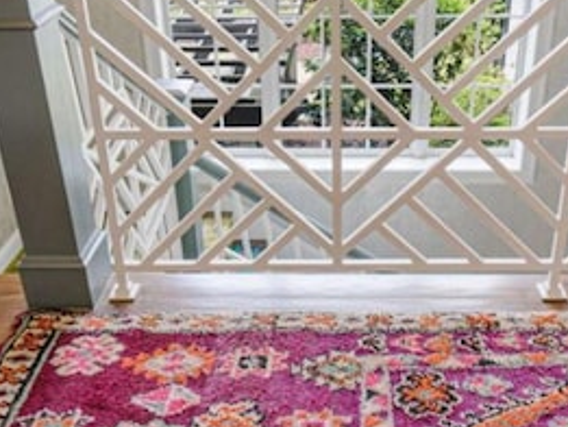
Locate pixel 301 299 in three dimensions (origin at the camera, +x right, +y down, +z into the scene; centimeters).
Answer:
(5, 23, 193)

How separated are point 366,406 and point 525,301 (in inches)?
23.0

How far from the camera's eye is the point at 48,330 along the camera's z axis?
186 centimetres

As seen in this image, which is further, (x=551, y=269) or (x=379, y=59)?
(x=379, y=59)

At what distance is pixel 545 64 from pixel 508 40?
113 millimetres

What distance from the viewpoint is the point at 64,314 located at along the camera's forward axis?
6.27ft

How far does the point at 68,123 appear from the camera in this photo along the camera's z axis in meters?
1.80

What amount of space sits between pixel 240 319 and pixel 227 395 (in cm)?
26

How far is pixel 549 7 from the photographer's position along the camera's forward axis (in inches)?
62.1

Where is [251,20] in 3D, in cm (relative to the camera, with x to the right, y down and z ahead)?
(-19, -117, 429)

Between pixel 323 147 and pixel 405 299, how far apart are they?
2662 mm

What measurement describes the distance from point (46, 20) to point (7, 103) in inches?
8.5

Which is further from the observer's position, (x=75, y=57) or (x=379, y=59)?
(x=379, y=59)

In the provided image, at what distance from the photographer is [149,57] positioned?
13.7ft

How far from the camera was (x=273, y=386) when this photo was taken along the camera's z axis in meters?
1.65

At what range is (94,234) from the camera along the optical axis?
77.4 inches

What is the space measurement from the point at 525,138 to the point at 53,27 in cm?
115

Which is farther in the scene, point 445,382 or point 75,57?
point 75,57

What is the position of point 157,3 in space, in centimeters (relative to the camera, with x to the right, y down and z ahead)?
(-70, -119, 403)

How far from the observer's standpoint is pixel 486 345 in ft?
5.66

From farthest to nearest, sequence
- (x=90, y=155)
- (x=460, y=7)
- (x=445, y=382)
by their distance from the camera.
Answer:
(x=460, y=7)
(x=90, y=155)
(x=445, y=382)

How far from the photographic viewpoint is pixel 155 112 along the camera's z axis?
12.7 ft

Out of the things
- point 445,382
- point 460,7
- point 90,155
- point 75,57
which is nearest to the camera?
point 445,382
